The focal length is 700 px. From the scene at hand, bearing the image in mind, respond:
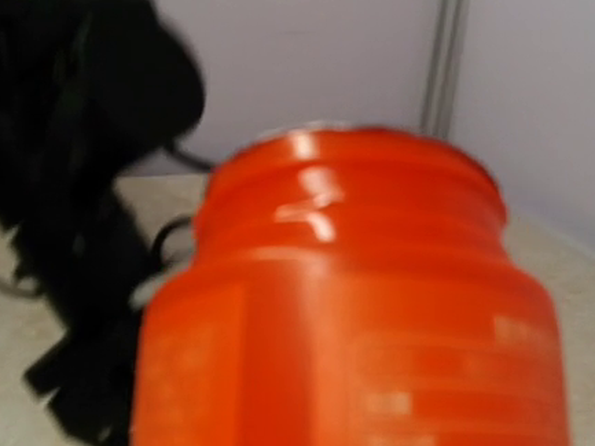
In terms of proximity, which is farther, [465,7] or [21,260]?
[465,7]

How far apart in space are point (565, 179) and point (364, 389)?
853 millimetres

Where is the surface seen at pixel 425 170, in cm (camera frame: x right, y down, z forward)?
(1.3, -0.5, 7.3)

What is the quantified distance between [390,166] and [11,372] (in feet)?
1.455

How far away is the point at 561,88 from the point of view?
83.3 centimetres

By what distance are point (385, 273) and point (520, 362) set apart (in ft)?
0.052

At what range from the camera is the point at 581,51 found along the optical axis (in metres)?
0.795

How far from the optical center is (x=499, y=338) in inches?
2.52

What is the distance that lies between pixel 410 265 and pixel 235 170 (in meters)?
0.024

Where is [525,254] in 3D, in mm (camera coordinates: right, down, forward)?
(246, 35, 734)

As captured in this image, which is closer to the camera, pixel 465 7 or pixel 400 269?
pixel 400 269

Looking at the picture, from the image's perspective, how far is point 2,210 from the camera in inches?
11.45

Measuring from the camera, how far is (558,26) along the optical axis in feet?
2.704

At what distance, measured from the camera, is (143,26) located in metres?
0.255

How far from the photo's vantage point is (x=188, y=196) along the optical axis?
0.786 meters

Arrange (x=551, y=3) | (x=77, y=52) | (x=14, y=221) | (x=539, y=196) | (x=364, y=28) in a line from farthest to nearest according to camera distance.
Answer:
1. (x=364, y=28)
2. (x=539, y=196)
3. (x=551, y=3)
4. (x=14, y=221)
5. (x=77, y=52)

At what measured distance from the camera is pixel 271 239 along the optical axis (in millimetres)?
68

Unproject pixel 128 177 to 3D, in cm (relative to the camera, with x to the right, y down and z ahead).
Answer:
(-20.1, -5.3, 82.2)

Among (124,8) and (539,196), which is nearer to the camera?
(124,8)

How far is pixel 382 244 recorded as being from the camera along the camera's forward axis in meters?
0.065

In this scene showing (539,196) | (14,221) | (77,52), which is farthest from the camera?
(539,196)

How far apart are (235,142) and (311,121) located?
115 millimetres

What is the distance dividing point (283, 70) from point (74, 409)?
27.39 inches
